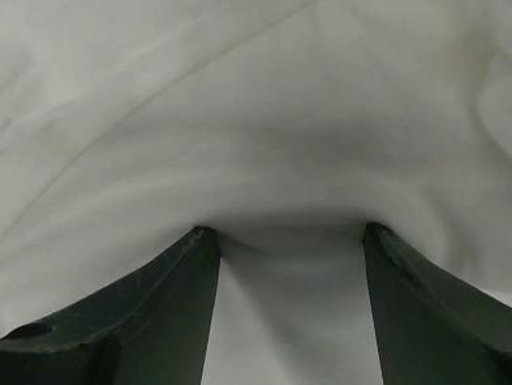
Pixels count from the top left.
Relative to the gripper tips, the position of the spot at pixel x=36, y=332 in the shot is lower.
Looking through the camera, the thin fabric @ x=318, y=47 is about 0.13 metres away.
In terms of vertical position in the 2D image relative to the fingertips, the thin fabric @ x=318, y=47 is further up.
